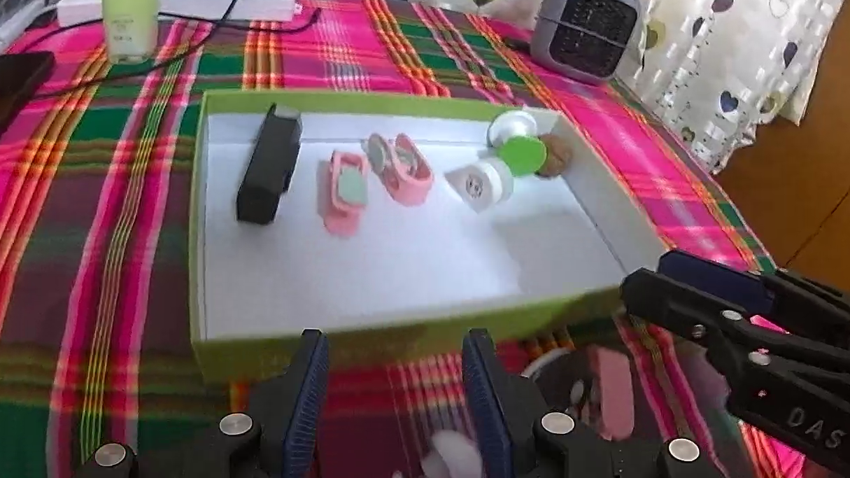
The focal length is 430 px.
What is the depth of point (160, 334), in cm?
15.0
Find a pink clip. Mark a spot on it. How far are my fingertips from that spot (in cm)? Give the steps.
Where the fingertips would meet: at (393, 344), depth ~ 13.1 cm
Pink clip: at (404, 171), depth ~ 22.6 cm
Ahead = object depth - fingertip depth = 22.6 - 13.1 = 9.5 cm
Right of the fingertips ~ 0.6 cm
Down from the fingertips ~ -6.7 cm
Distance = sqrt(ahead**2 + right**2 + down**2) = sqrt(9.5**2 + 0.6**2 + (-6.7)**2) = 11.6 cm
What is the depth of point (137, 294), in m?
0.159
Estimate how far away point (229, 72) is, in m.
0.286
